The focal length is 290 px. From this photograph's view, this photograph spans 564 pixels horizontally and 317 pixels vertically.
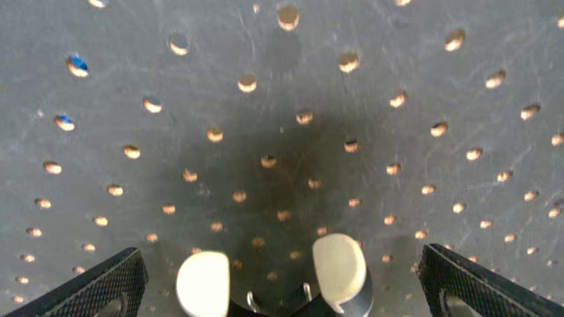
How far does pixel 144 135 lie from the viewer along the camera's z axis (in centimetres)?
8.2

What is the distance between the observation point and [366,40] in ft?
0.220

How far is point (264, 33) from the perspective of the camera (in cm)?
6.5

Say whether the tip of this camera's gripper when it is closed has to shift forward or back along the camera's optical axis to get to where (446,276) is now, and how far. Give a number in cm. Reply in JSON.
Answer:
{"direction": "back", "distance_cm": 1.8}

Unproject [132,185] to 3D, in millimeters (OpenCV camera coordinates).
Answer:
(-47, 9, 93)

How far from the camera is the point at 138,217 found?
4.06 inches

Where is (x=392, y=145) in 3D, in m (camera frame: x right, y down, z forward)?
(0.035, -0.004, 0.086)

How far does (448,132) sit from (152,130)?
8.6 centimetres

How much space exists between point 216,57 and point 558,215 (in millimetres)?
139

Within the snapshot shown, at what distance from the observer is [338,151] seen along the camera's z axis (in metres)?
0.087

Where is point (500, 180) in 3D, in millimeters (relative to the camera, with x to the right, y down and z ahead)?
(77, 7, 97)

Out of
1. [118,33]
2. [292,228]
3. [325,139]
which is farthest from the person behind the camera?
[292,228]

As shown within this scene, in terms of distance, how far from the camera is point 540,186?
10.0 centimetres

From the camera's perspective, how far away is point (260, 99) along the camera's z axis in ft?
0.246

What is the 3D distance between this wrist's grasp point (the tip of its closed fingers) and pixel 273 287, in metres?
0.047

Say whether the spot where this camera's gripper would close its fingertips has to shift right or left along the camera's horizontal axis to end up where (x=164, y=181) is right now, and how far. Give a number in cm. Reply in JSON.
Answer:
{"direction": "left", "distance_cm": 3.6}

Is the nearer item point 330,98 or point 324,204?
point 330,98

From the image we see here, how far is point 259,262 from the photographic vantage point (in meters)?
0.123

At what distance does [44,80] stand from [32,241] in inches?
2.95

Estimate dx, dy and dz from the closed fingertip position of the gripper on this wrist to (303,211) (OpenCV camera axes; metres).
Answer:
(0.010, -0.017, 0.007)

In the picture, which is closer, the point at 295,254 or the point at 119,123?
the point at 119,123

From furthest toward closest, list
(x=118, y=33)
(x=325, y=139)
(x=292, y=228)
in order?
(x=292, y=228) → (x=325, y=139) → (x=118, y=33)

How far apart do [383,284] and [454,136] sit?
88 millimetres

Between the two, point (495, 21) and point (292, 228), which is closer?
point (495, 21)

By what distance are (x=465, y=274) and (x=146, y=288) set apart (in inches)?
5.07

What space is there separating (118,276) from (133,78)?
0.059 m

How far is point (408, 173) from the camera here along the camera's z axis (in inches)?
3.67
